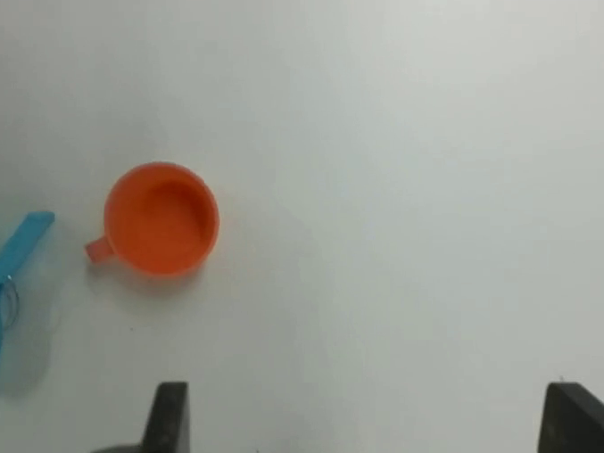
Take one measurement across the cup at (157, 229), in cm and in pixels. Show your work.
Real span ≈ 6.2 cm
Endpoints: (138, 274), (184, 167)
Span in pixels = sqrt((184 - 138)^2 + (274 - 167)^2) = 116 px
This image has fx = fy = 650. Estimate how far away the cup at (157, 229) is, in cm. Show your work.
Distance from the camera = focal length * real span / span in pixels = 650 * 6.2 / 116 = 34.7 cm
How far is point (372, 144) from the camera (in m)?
0.348
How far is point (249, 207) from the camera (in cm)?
36.1
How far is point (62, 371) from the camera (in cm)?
39.4
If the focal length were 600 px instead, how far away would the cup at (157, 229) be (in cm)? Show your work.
Distance from the camera = focal length * real span / span in pixels = 600 * 6.2 / 116 = 32.1 cm
